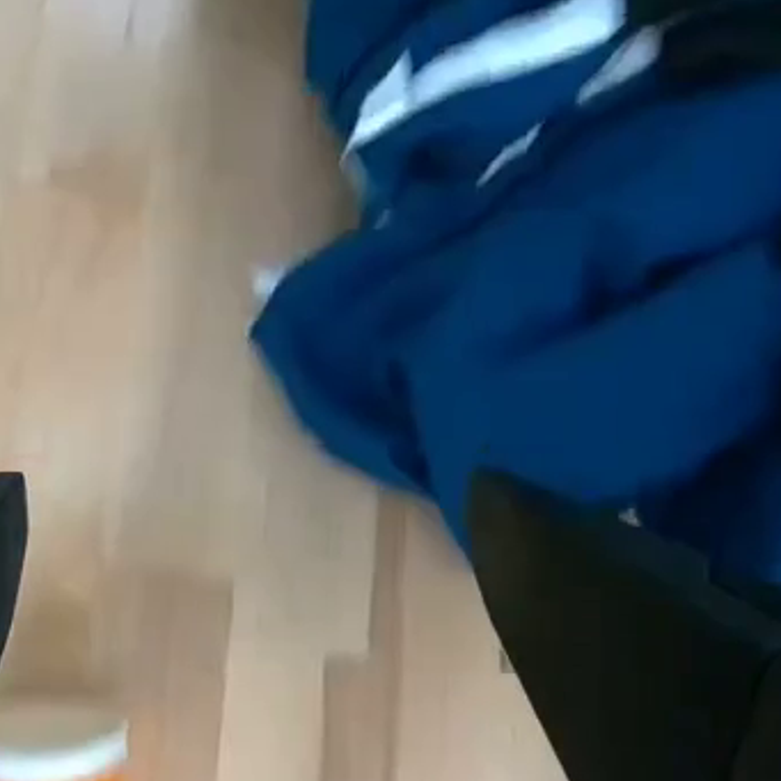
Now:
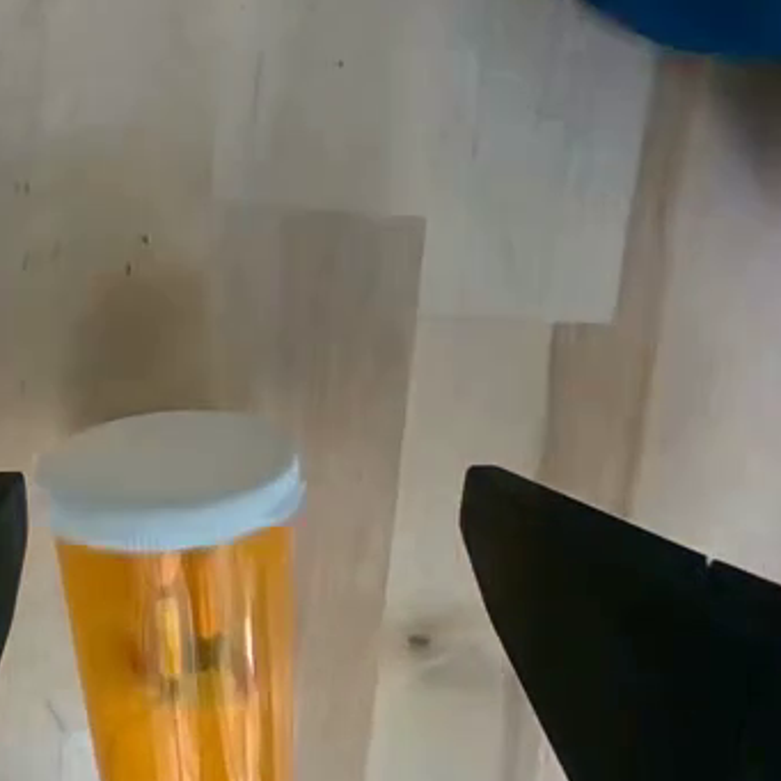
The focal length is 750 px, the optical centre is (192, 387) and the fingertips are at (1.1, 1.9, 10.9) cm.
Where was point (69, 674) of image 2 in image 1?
out of view
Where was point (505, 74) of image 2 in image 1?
[283, 491]
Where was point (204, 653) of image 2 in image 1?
out of view
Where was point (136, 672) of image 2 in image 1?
out of view
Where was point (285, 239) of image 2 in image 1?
[144, 584]
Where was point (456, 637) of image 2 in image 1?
out of view
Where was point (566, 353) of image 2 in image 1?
[336, 676]
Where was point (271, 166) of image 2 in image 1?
[140, 535]
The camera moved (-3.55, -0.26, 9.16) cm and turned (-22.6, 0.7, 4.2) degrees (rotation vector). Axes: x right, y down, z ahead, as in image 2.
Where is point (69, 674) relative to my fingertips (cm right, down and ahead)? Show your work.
Same point in image 1: out of view, so can't triangulate
Estimated depth ≈ 16.8 cm
Right of the camera = (x - centre x) * depth / focal length = (69 - 192) * 16.8 / 750 = -2.8 cm
Down from the camera = (y - centre y) * depth / focal length = (674 - 387) * 16.8 / 750 = 6.4 cm
Offset = (right, down, depth) - fingertips = (-2.8, 6.4, 16.8) - (1.1, 1.9, 10.9) = (-3.9, 4.5, 5.9) cm
Would closing now pinch that exact spot? no
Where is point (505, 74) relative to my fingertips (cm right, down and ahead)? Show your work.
Same point in image 1: (283, 491)
Lens distortion: small
Corrected for the turn = (283, 491) rotated by (22.6, -0.7, -4.2) degrees = (272, 184)
Disparity in x = 272 - 505 = -233 px
Pixels from centre = 272 - 192 = 80 px
Depth = (focal length * move right - pixels from centre * move ahead) / disparity = (750 * (-3.55) - 80 * 9.16) / (-233) = (-2662.5 - 732.8) / (-233) = -3395.3 / (-233) = 14.6 cm
Right of the camera = (x - centre x) * depth / focal length = (505 - 192) * 14.6 / 750 = 6.1 cm
Down from the camera = (y - centre y) * depth / focal length = (74 - 387) * 14.6 / 750 = -6.1 cm
Offset = (right, down, depth) - fingertips = (6.1, -6.1, 14.6) - (1.1, 1.9, 10.9) = (5.0, -8.0, 3.7) cm
Would closing now pinch that exact spot? no
